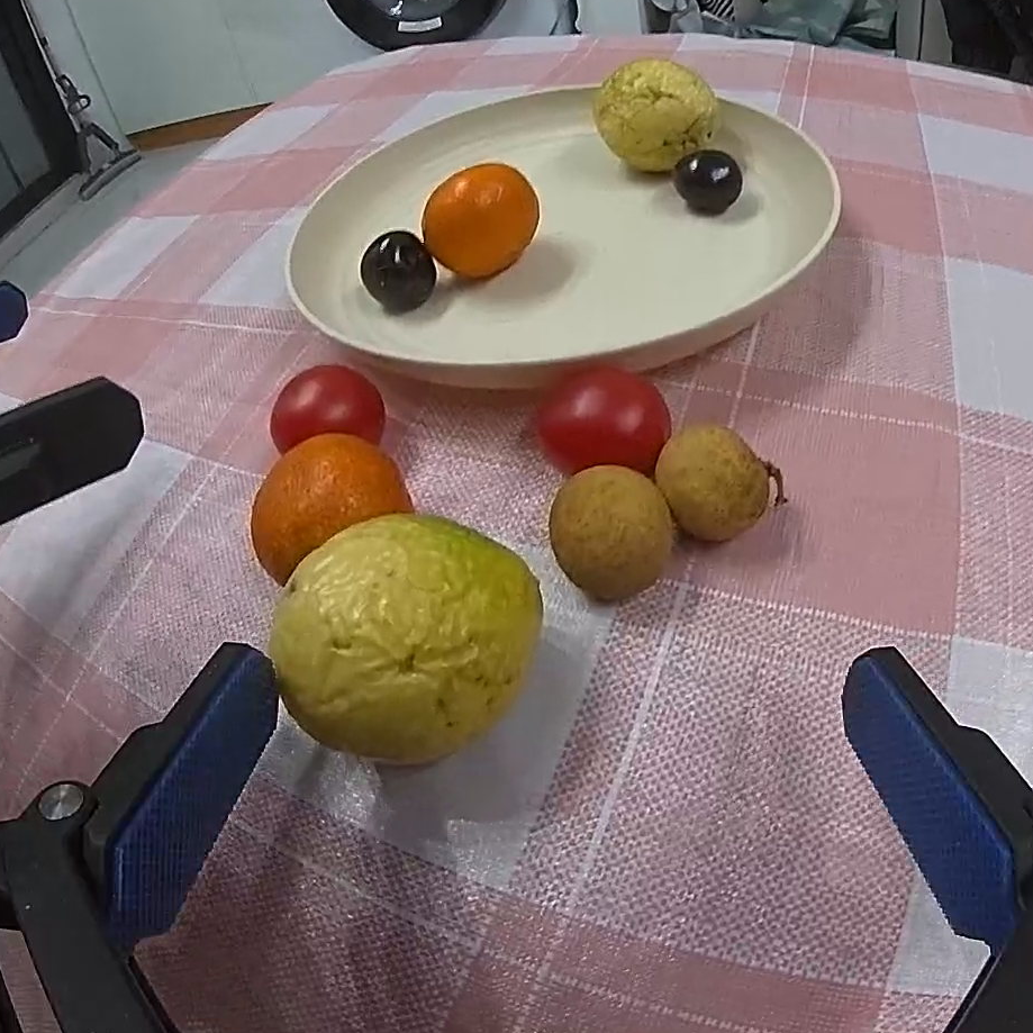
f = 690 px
Q: Which sits closer to the frame's left border: the yellow guava at (657, 117) or the loose yellow-green guava at (404, 637)?
(a) the yellow guava
(b) the loose yellow-green guava
A: b
Q: Would it be accurate to say the orange at (325, 504) is farther from the camera than the yellow guava at (657, 117)?
(a) yes
(b) no
A: b
Q: Reading the image from its left edge, does the dark plum come later than the yellow guava at (657, 117)?
(a) yes
(b) no
A: b
Q: Imagine wiping the image blank with a sideways stroke beginning at the right border. Does the orange at (325, 504) vanish ahead of the centre point?
(a) no
(b) yes
A: a
Q: To move the orange at (325, 504) off the picture by the shortest route, should it be slid left or right?
(a) left
(b) right
A: a
